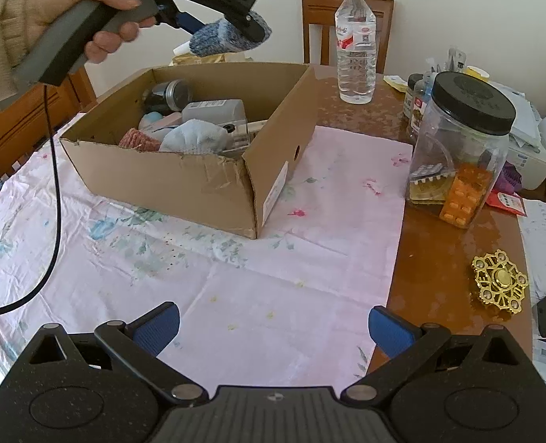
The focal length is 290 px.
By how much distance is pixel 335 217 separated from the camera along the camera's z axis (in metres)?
0.31

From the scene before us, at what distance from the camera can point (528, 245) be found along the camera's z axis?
26.5 cm

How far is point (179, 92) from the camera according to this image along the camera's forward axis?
416 mm

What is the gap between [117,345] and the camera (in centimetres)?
7.1

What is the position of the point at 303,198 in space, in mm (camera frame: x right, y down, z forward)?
(34, -26, 334)

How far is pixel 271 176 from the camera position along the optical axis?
28.1 cm

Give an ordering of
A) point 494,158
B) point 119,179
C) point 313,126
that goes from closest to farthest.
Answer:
1. point 494,158
2. point 119,179
3. point 313,126

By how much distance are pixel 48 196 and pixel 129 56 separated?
165.3 centimetres

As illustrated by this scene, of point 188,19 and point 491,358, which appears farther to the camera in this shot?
point 188,19

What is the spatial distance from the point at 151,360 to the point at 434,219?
0.32 m

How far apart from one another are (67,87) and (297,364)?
2.59m

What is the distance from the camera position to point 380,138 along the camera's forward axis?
16.00 inches

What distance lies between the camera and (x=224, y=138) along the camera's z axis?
10.84 inches

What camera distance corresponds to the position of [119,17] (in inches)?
6.49

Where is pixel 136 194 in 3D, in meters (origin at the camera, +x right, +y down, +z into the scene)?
(-0.163, -0.034, 0.326)

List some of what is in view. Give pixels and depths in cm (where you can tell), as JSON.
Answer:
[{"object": "gold spinner", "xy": [499, 282], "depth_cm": 22.7}, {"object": "clear case", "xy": [213, 111]}, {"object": "pale blue sock", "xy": [195, 137], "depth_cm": 26.8}, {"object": "large black-lidded jar", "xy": [463, 141], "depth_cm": 22.8}, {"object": "dark jar", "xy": [167, 94], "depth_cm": 40.6}, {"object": "pink cloth", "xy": [245, 284], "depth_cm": 27.0}]

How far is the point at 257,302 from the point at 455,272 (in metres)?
0.20

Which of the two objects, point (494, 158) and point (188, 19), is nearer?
point (494, 158)
